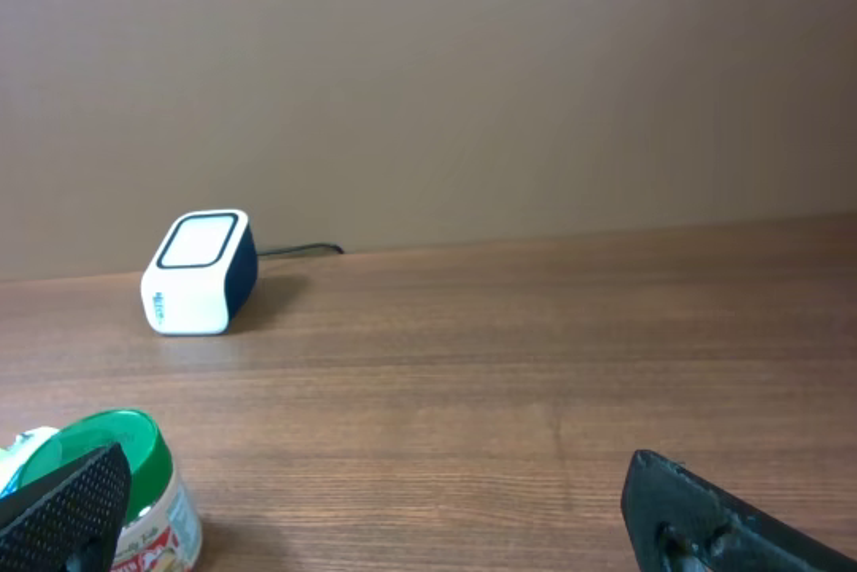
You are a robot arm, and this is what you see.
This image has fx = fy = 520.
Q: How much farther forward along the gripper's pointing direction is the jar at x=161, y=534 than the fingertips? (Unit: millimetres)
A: 97
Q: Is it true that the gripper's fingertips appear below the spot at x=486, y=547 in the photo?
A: no
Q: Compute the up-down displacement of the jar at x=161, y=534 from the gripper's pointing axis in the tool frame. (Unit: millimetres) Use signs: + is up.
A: -136
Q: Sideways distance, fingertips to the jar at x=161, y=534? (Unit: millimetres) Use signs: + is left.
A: 102
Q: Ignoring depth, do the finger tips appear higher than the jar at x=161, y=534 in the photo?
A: yes
